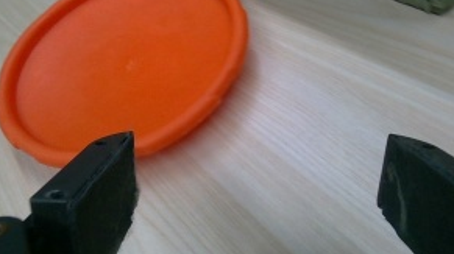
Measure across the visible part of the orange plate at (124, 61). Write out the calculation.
Real size: about 14.4 cm
Edge pixels: (1, 127), (241, 7)
Size in the image = sqrt((241 - 1)^2 + (127 - 7)^2) = 268 px
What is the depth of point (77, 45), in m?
0.224
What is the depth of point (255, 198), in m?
0.147
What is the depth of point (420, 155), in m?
0.080
